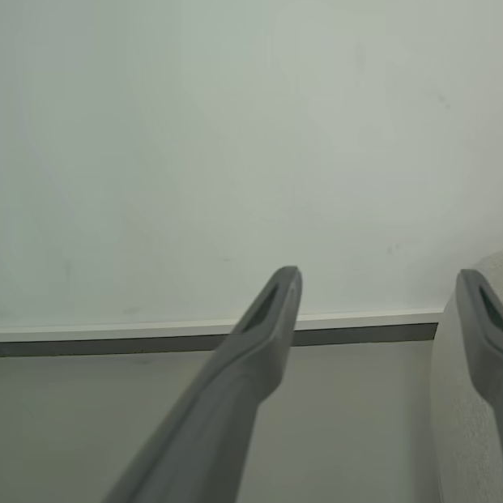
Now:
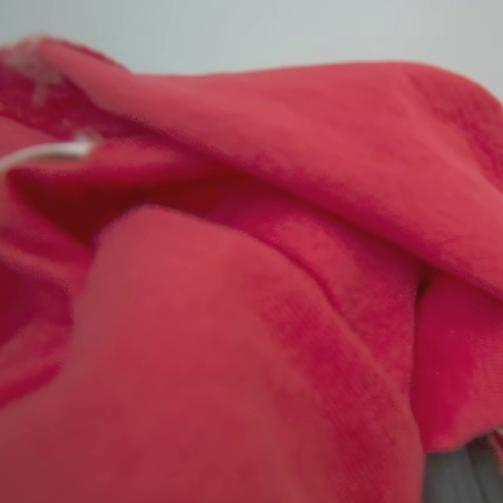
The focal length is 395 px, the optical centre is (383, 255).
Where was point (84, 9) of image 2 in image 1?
out of view
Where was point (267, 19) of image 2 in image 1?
out of view
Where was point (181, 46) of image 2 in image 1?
out of view
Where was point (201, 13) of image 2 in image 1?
out of view
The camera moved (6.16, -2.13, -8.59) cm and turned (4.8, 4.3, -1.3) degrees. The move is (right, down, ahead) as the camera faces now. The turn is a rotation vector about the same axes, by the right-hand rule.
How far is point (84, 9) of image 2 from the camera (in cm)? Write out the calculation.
Match in image 1: out of view, so can't triangulate
Depth by eye ≈ 52.0 cm
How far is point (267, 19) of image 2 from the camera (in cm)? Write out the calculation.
Match in image 1: out of view, so can't triangulate
Depth by eye ≈ 54.0 cm
